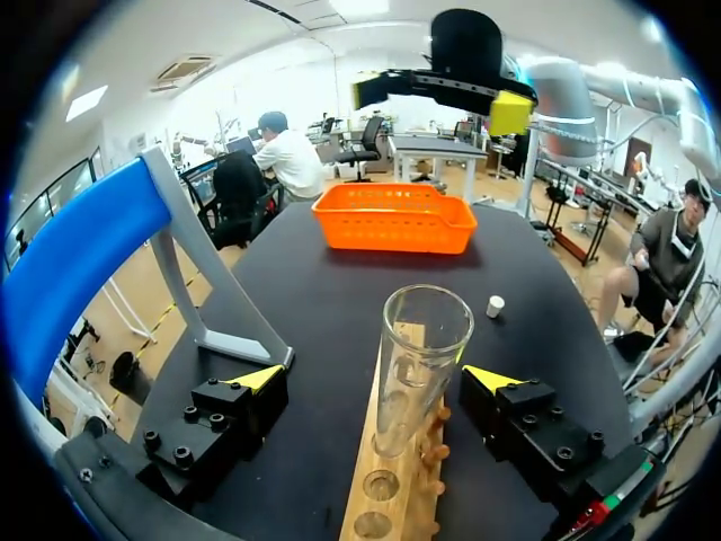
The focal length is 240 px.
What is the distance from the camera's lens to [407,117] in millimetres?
4057

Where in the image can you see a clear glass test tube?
(423, 349)

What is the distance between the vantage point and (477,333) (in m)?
0.294

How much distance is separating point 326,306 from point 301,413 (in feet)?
0.539

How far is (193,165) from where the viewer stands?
2418mm

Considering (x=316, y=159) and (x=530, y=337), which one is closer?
(x=530, y=337)

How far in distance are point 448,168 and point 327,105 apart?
2.892 m

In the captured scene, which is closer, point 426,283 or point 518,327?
point 518,327

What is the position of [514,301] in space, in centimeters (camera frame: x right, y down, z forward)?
(22.5, 3.1, 33.1)

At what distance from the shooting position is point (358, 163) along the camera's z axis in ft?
8.591

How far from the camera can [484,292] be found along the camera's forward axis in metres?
0.350

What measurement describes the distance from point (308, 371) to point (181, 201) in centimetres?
22.7

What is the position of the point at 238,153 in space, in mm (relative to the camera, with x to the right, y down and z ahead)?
(-673, -646, 940)

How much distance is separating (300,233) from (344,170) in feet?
10.780

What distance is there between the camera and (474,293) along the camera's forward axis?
1.147 ft

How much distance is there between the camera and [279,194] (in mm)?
1411

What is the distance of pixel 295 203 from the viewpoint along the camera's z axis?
0.688 m

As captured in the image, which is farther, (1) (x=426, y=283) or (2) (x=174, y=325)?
(2) (x=174, y=325)
